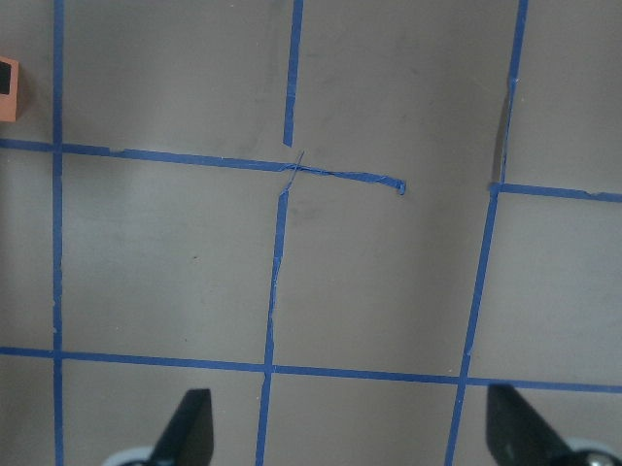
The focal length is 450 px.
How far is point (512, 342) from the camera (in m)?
0.55
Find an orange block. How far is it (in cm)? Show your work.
Location: (10, 67)
Endpoints: (9, 59), (9, 120)
Span in the image = 120 - 59 = 61 px
Physical span ≈ 6.0 cm
Depth = focal length · physical span / span in the image = 450 · 6.0 / 61 = 44.3 cm
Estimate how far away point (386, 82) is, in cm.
48.4
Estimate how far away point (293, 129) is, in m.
0.49
